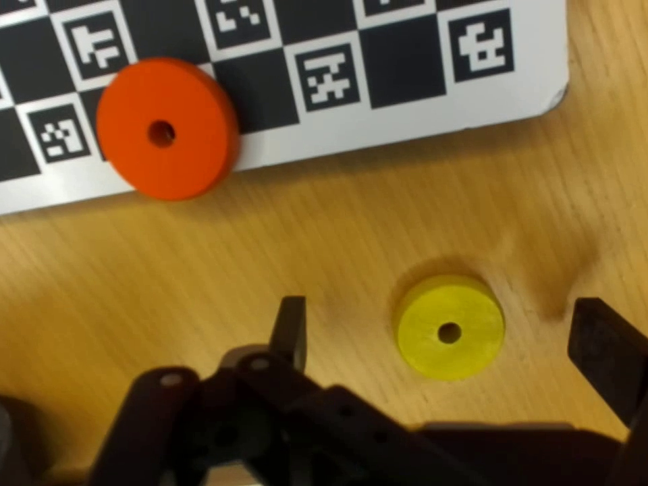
- Let me check the distance from the spot at pixel 410,211 to the spot at pixel 614,185. [inches]
- 2.5 in
- Who's farther from the camera here, the spot at pixel 524,459 or the spot at pixel 410,211?
- The spot at pixel 410,211
- Find the distance between the spot at pixel 438,353 and the spot at pixel 361,223. [inches]
- 2.0 in
- distance from the spot at pixel 33,462 to the spot at pixel 219,215, in inches?
- 5.2 in
